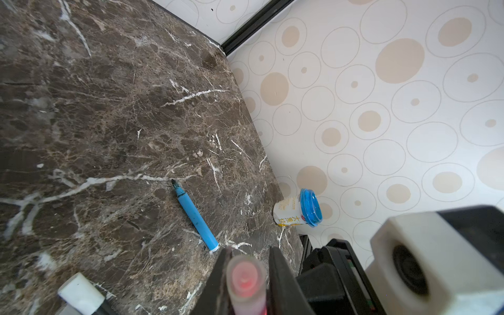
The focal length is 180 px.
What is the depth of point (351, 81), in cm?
53.2
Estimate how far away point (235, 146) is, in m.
0.45
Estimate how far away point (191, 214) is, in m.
0.26
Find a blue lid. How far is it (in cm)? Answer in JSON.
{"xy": [310, 208], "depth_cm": 44.3}
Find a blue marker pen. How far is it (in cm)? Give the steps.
Location: (194, 215)
Edge pixels: (171, 180), (216, 250)
Size in pixels = √((216 - 171)² + (250 - 180)²) = 83 px
Real size ≈ 12.1 cm
Distance = focal length · real size / size in pixels = 180 · 12.1 / 83 = 26.2 cm
